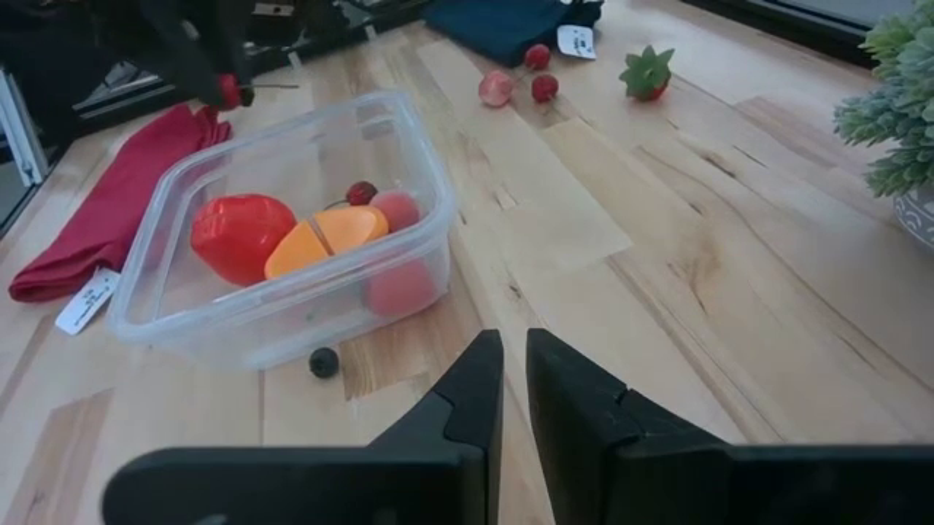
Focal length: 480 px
Input: closer to camera: the small dark berry at pixel (323, 362) or the pink ball at pixel (394, 201)?
Output: small dark berry
Input: Would the red pepper at pixel (241, 225) make it through a 0.034 m-wide passage?
Output: no
Input: In three-dimensional space, how far apart are the strawberry at pixel (546, 82) and the pink ball at pixel (394, 201)? Measure in metres. Leave out the unit.
Output: 0.188
Input: what is distance of the pink berry at pixel (498, 86) to the camera
Measure in metres. Leave out the unit.
Output: 0.410
Input: How far does the camera sit from the red pepper at pixel (241, 225)? Measure in metres. Leave out the unit.
Output: 0.279
